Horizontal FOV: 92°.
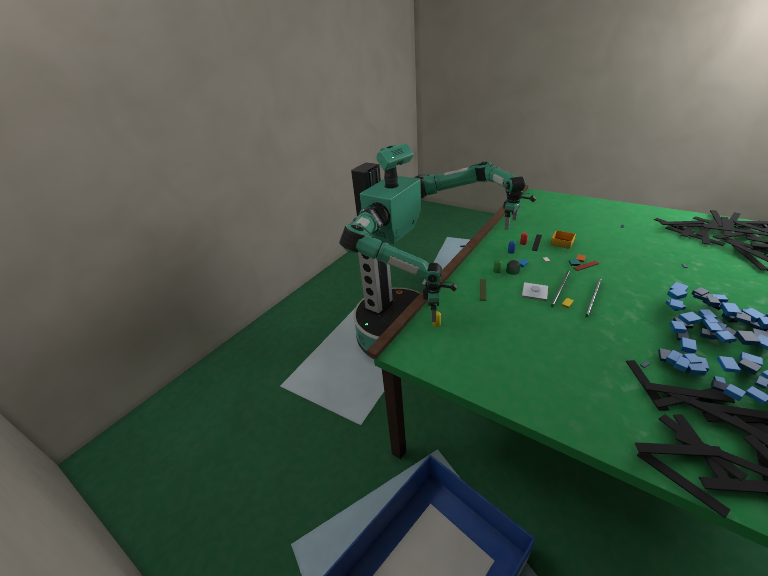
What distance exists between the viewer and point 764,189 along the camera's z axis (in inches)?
116.34

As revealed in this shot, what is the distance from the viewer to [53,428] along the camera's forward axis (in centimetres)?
209.0

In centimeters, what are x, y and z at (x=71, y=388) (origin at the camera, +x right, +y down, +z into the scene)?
(-177.0, 56.9, 210.9)

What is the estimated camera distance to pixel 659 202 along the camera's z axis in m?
3.395

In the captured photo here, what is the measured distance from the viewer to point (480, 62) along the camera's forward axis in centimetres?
362.0

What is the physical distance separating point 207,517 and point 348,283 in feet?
6.709

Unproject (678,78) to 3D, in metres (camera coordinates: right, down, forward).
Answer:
(2.292, -1.631, 2.899)

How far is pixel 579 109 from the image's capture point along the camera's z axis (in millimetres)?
3368

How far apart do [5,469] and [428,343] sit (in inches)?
57.86

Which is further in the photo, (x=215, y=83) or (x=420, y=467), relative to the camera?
(x=215, y=83)

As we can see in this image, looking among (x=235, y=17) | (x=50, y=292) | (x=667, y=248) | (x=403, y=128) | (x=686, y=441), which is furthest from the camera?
(x=403, y=128)

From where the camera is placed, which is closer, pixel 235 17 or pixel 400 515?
pixel 400 515

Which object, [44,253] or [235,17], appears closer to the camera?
[44,253]

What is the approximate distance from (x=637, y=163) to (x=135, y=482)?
14.521 ft

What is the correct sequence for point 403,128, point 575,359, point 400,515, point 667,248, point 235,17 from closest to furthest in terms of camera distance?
point 575,359
point 400,515
point 667,248
point 235,17
point 403,128

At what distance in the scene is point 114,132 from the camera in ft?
6.379

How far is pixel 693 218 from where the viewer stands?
7.561ft

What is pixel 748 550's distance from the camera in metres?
1.579

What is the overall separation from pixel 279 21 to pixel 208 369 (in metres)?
2.473

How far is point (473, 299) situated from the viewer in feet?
6.129

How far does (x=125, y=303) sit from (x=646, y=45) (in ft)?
13.636

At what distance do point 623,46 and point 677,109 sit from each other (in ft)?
2.187

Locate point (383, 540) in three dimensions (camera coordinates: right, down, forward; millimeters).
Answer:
(-2, 1156, 1705)
